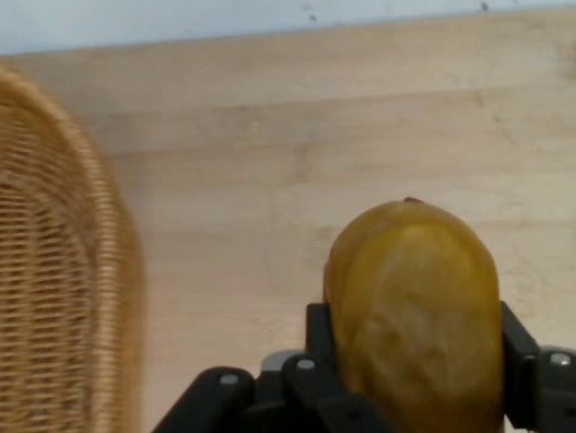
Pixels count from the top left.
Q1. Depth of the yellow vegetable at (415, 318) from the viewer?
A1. 14.8 cm

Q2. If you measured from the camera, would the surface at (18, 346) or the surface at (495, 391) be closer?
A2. the surface at (495, 391)

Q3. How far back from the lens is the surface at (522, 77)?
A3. 35.0 cm

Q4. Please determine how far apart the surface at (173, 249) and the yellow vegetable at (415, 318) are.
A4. 23.1 cm

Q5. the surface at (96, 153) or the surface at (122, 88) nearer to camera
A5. the surface at (96, 153)

